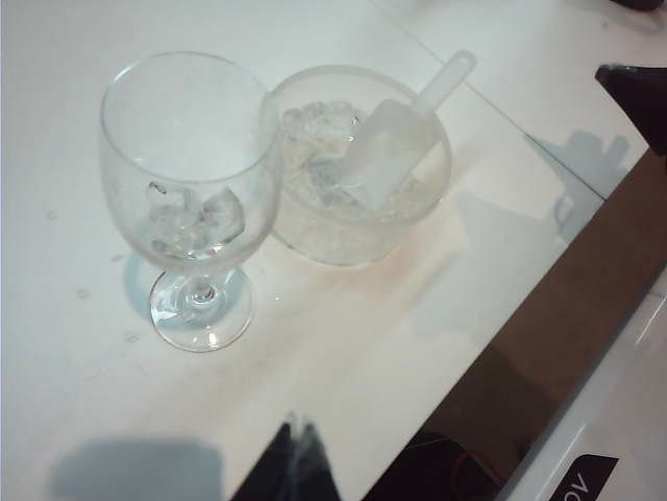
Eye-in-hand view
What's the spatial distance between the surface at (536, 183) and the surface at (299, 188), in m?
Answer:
0.261 meters
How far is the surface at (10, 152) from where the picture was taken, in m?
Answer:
0.371 meters
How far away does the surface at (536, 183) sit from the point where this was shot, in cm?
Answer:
48.2 centimeters
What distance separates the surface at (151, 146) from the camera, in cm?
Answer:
21.3 centimeters
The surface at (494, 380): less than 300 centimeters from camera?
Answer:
yep
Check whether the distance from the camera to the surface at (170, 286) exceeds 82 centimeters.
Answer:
nope
